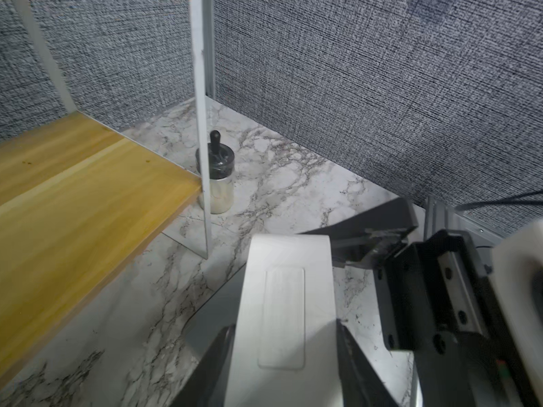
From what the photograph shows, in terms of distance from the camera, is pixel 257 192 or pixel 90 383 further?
pixel 257 192

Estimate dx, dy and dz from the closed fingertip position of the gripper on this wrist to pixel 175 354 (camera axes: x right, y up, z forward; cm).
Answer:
(-12.4, -12.8, 19.5)

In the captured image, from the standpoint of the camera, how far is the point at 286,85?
2.035 feet

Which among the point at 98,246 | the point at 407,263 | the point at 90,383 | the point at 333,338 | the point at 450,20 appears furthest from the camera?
the point at 450,20

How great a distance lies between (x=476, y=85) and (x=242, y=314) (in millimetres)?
598

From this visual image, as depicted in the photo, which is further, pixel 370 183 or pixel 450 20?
pixel 370 183

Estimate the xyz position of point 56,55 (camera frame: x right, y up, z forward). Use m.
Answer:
(-0.378, 0.244, 0.420)

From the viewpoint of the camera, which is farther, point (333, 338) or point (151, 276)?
point (151, 276)

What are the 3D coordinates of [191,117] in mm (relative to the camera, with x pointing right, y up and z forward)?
(-203, 205, 595)

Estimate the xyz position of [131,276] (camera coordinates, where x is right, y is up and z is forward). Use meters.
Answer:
(-0.202, -0.099, 0.337)

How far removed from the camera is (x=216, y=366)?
0.231ft

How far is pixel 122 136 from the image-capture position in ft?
0.928

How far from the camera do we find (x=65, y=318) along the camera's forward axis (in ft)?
0.541

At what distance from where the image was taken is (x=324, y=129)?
0.638 m

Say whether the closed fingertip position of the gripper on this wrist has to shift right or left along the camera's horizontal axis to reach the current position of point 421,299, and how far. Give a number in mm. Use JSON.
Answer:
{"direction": "right", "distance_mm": 74}

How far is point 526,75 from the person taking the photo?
0.390m

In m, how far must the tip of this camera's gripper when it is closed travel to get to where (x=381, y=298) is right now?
0.083

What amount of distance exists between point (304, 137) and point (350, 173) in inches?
6.99

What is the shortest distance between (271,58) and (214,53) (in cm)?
18.6

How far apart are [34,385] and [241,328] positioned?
1.097ft

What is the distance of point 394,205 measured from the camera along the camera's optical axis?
0.123 meters

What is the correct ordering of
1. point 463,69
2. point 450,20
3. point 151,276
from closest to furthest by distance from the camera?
point 151,276
point 450,20
point 463,69

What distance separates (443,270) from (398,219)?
0.103 feet

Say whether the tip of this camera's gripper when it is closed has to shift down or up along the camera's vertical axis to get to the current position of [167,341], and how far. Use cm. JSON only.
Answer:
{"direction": "down", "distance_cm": 11.5}

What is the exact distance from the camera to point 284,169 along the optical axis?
54.8 centimetres

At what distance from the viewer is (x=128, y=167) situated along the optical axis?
0.840 ft

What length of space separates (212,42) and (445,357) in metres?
0.779
